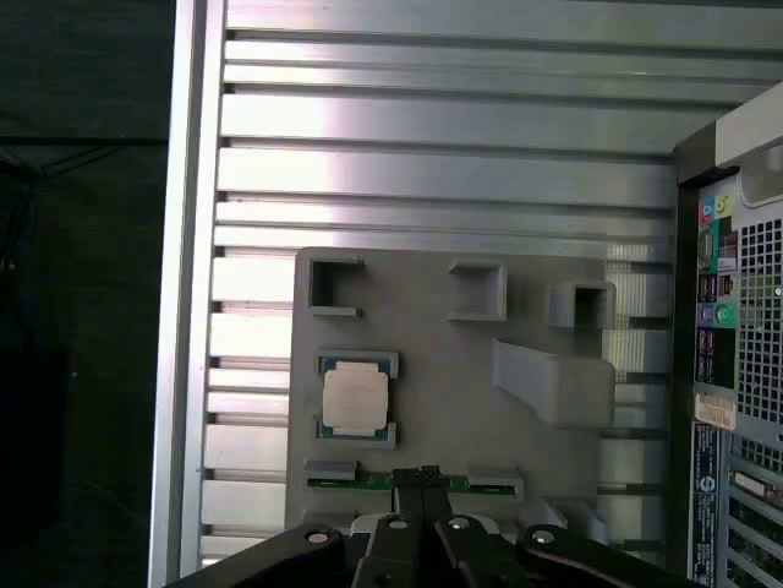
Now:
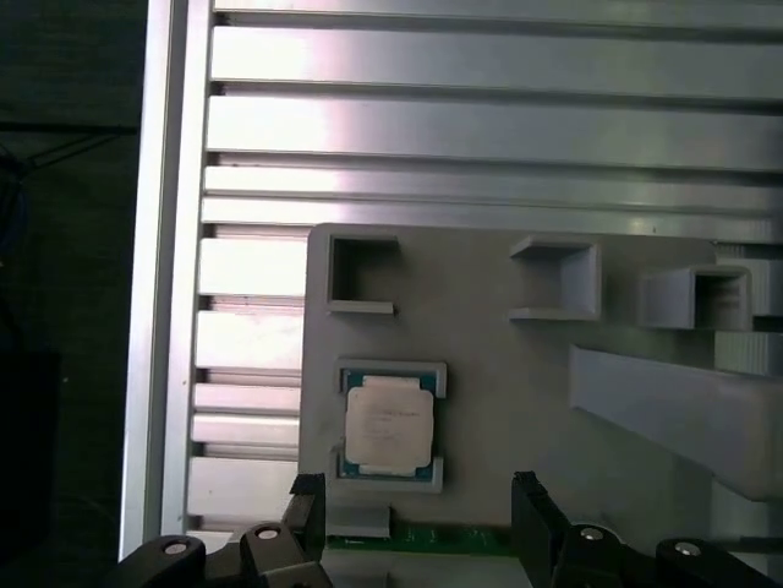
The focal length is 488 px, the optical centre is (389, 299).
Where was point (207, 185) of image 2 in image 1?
[218, 217]
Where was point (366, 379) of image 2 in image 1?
[338, 364]
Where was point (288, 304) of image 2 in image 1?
[280, 307]
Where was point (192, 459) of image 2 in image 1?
[207, 426]
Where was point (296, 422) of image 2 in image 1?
[286, 397]
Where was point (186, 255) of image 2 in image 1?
[202, 271]
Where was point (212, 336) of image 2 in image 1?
[222, 332]
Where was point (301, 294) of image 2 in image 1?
[290, 300]
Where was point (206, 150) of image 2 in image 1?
[217, 189]
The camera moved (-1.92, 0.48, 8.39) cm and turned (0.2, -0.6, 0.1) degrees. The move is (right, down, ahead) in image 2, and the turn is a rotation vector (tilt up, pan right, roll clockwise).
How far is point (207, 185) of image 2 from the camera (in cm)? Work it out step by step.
Same point in image 1: (218, 217)
Lens distortion: small
Without the rotation = (218, 217) rotated by (-0.2, 0.6, -0.1) degrees = (224, 219)
Parallax in y = 219 - 185 = 34 px
Pixels from centre = 219 - 299 = -80 px
Depth = (focal length * move down - pixels from centre * move ahead) / parallax = (488 * 0.48 - (-80) * 8.39) / 34 = (234.24 - (-671.2)) / 34 = 905.44 / 34 = 26.6 cm
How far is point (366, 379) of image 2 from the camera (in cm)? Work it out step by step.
Same point in image 1: (338, 364)
Lens distortion: small
Without the rotation = (338, 364) rotated by (-0.2, 0.6, -0.1) degrees = (343, 366)
Parallax in x = 343 - 366 = -23 px
Pixels from centre = 343 - 389 = -46 px
Depth = (focal length * move right - pixels from centre * move ahead) / parallax = (488 * (-1.92) - (-46) * 8.39) / (-23) = (-936.96 - (-385.94)) / (-23) = -551.02 / (-23) = 24.0 cm
